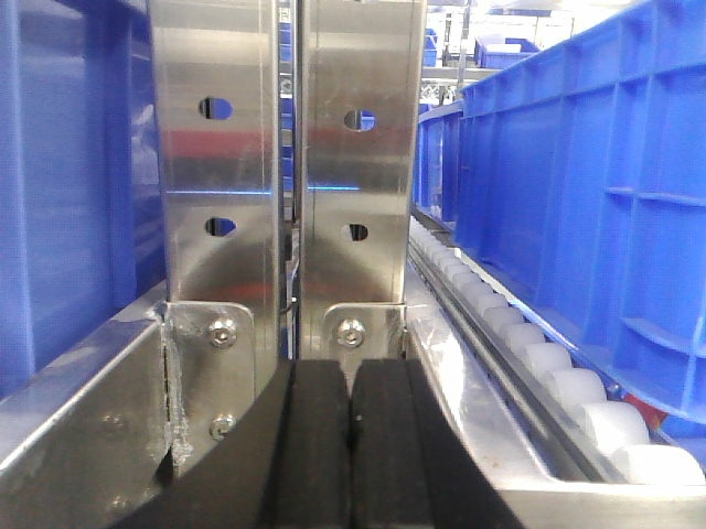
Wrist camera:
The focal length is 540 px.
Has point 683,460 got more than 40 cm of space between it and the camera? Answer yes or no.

no

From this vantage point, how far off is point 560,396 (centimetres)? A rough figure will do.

Around 30 cm.

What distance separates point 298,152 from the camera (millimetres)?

Approximately 263 mm.

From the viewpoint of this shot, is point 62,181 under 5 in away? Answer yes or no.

no

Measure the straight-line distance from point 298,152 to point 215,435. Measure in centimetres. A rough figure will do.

roughly 14 cm

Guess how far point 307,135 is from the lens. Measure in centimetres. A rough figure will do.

It's about 21 cm away.

